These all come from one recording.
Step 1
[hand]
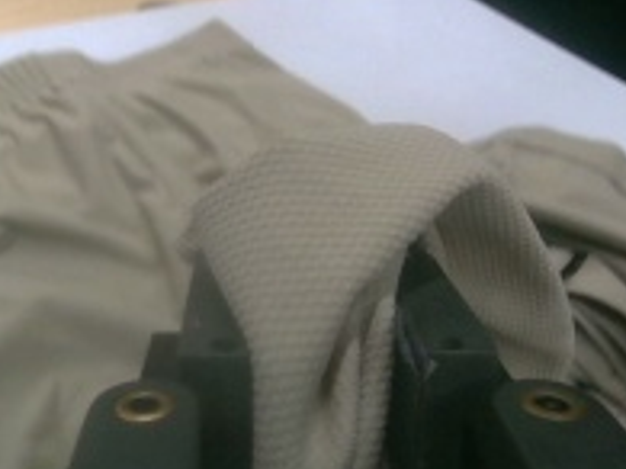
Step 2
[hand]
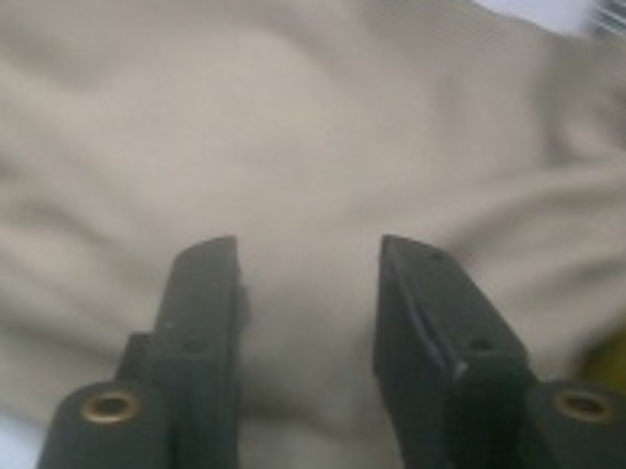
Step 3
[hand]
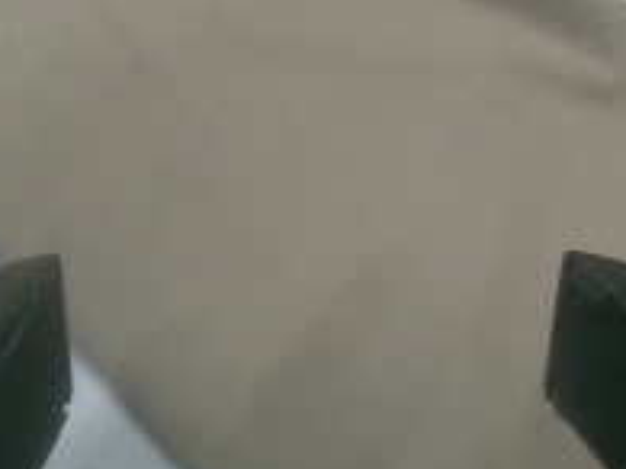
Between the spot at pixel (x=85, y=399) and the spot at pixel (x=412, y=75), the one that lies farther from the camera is the spot at pixel (x=412, y=75).
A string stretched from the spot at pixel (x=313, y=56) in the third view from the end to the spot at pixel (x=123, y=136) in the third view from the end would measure 18.5 cm.
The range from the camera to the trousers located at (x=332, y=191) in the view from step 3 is 15.9 cm.
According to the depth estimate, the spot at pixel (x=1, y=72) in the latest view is 16.2 cm from the camera.
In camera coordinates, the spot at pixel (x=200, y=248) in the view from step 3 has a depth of 14.6 cm.
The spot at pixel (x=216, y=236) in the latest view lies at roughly 14.8 cm from the camera.
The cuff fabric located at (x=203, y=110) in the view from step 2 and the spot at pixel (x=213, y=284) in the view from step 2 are 6.4 cm apart.
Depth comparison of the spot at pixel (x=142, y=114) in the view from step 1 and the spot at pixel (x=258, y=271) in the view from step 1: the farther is the spot at pixel (x=142, y=114) in the view from step 1.
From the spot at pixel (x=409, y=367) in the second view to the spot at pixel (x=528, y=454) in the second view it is 2.0 cm.
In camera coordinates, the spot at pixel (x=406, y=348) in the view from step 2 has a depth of 8.6 cm.
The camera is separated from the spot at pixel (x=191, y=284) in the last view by 14.1 cm.
